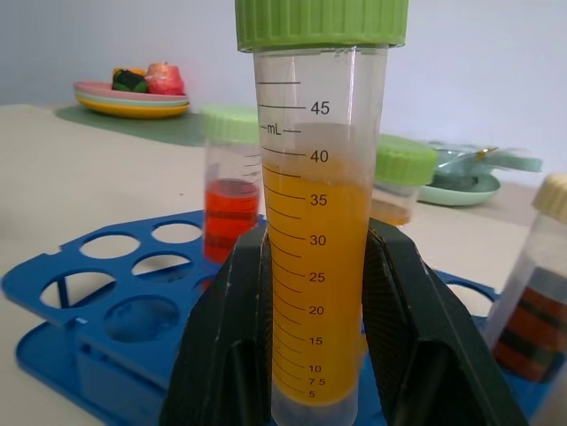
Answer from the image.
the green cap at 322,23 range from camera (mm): 62
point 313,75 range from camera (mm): 68
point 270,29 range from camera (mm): 64
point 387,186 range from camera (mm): 139
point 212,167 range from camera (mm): 169
